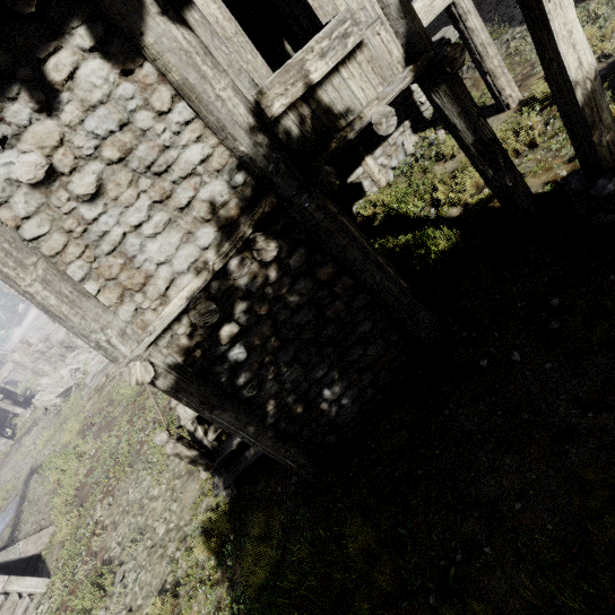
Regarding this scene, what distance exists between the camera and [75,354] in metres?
26.4

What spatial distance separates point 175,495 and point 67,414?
1549cm

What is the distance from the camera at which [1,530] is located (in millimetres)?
15649

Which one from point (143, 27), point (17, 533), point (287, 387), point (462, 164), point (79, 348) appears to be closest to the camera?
point (143, 27)

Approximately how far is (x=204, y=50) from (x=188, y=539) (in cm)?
838

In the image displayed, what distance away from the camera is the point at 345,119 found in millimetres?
4073

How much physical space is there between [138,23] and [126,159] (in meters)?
1.20

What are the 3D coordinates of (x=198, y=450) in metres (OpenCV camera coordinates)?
(-2.16, 2.83, 7.50)

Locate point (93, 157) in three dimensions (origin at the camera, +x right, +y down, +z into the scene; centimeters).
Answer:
(-211, -149, 357)

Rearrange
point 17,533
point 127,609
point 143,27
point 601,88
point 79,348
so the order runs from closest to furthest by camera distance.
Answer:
1. point 143,27
2. point 601,88
3. point 127,609
4. point 17,533
5. point 79,348

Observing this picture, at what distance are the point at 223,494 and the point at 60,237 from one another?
592 centimetres

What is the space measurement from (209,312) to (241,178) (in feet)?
4.99

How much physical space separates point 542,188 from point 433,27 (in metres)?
10.8

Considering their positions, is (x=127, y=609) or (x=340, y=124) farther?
(x=127, y=609)

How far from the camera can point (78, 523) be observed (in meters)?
11.1

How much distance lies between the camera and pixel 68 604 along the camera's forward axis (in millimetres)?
8508

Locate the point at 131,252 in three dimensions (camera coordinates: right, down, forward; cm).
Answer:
(-189, -60, 395)

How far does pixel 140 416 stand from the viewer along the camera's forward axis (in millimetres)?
13434

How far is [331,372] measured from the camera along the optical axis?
5.12 m

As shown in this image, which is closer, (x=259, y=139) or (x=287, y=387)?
(x=259, y=139)

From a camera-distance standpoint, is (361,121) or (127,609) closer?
(361,121)

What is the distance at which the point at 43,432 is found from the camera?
2168 cm

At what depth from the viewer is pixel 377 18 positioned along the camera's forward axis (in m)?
3.75
